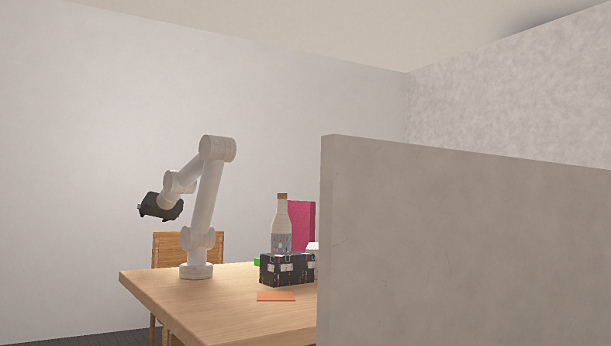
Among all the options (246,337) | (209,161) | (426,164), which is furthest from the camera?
(209,161)

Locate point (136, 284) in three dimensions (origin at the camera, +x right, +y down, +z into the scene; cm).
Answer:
(-41.0, 27.0, 104.0)

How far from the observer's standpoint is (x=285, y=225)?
121.9 centimetres

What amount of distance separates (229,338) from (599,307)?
1.912ft

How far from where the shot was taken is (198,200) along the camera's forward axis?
110.3cm

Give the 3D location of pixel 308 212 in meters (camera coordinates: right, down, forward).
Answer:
(0.020, 0.233, 2.479)

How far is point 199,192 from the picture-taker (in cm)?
110.0

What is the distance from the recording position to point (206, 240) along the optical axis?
3.704ft

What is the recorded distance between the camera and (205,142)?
1.070 m

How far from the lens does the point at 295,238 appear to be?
2.583 meters

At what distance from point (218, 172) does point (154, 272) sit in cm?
35.8

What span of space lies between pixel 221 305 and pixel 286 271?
23.3 cm

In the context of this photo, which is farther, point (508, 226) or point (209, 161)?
point (209, 161)

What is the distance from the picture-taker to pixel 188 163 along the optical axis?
1.146 m

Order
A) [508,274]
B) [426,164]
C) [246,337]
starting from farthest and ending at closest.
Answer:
[246,337], [508,274], [426,164]

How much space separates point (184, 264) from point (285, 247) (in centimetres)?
28.0

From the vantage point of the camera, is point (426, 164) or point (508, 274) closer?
point (426, 164)

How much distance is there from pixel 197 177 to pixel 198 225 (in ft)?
0.443

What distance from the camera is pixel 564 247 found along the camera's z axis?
0.607m

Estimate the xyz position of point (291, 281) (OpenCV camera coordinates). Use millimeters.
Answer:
(-36, 274, 1068)

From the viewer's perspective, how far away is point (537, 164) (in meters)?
0.574

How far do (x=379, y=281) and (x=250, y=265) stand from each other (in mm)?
991
